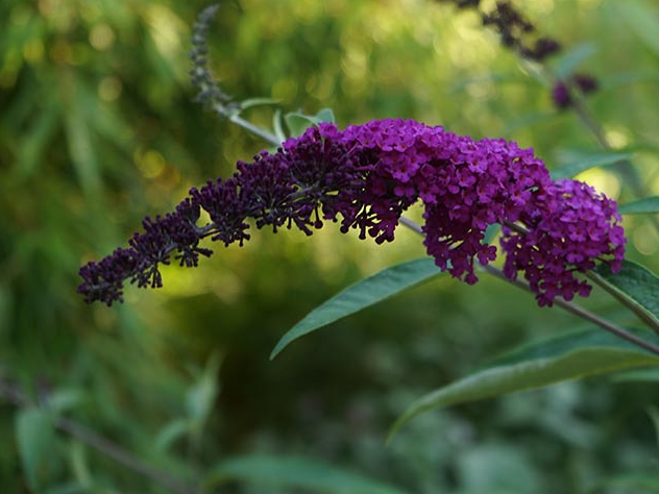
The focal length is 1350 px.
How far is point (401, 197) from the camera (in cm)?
40.4
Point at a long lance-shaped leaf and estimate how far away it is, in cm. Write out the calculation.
Position in the image: (538, 369)
Opposite edges: (394, 423), (655, 338)
Size in the image = √((655 - 394)² + (423 - 338)²) = 274 px
Real size ≈ 9.7 cm
Depth = focal length × real size / size in the image = 1350 × 9.7 / 274 = 47.8 cm
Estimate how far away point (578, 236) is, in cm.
40.8
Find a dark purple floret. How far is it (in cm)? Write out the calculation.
Position in the image: (379, 202)
Opposite edges: (82, 269), (612, 202)
Size in the image = √((612 - 82)² + (269 - 202)²) = 534 px
Real size ≈ 16.0 cm
Depth = focal length × real size / size in the image = 1350 × 16.0 / 534 = 40.4 cm
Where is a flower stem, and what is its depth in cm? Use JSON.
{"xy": [568, 305], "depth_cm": 43.2}
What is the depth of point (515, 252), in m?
0.424
